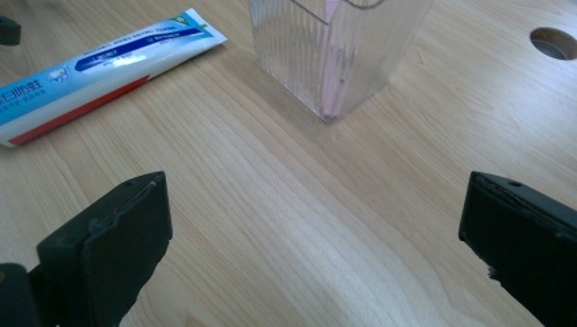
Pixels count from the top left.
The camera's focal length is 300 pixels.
The range from the camera to the cup @ [339, 51] is 179 mm.
Measured from the camera, the tube @ [102, 75] sits behind pixel [26, 229] by 32 mm.
From where the picture was taken, pixel [353, 274] is about 187 mm away.
From the lens, pixel [223, 277] is about 183 mm away.
